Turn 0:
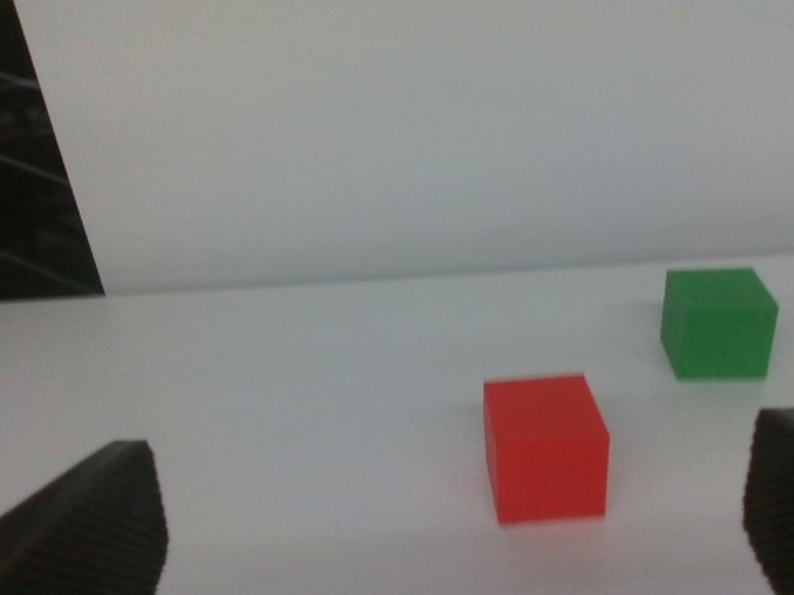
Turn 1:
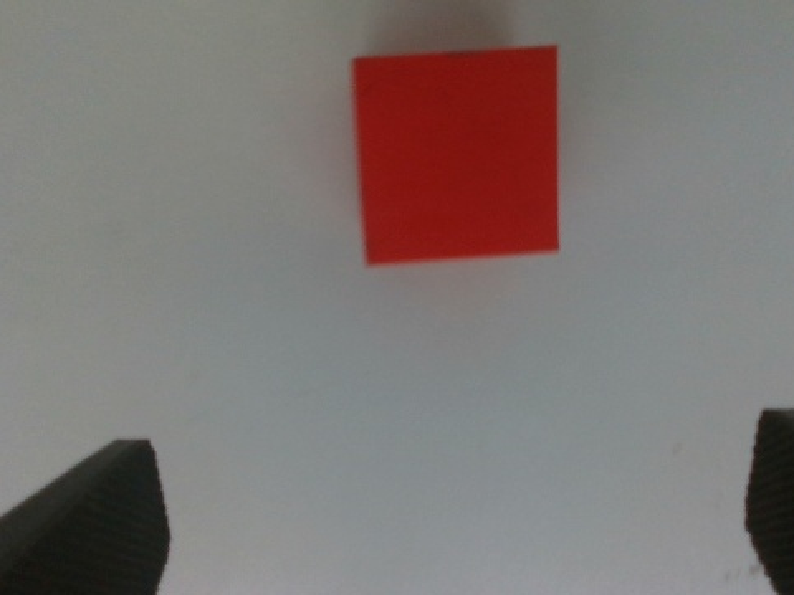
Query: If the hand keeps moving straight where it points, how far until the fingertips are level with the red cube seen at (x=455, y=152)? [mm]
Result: Looks like 79 mm.
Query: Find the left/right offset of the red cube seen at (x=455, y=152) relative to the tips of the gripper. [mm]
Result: Probably 4 mm right.
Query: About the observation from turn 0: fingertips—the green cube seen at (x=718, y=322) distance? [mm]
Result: The fingertips are 353 mm from the green cube seen at (x=718, y=322).
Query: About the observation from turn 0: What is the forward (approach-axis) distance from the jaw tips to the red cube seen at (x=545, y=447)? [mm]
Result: Approx. 187 mm.
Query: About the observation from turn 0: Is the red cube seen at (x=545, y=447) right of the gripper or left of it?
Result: Looks like right.
